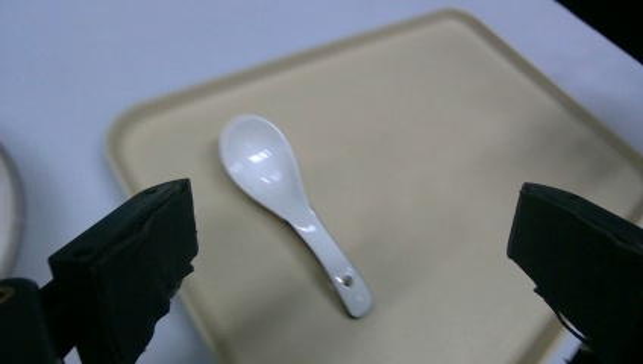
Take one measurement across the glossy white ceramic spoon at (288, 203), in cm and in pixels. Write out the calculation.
True size ~ 13.8 cm
Edges: (233, 120), (363, 315)
Size in pixels = sqrt((363 - 233)**2 + (315 - 120)**2) = 234 px
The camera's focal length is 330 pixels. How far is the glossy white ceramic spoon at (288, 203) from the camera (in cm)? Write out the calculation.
Distance from the camera = focal length * true size / size in pixels = 330 * 13.8 / 234 = 19.5 cm
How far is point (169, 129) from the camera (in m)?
0.22
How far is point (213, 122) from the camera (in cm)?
22.9
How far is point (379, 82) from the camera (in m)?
0.29
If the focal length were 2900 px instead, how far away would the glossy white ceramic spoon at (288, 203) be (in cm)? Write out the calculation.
Distance from the camera = focal length * true size / size in pixels = 2900 * 13.8 / 234 = 171.0 cm
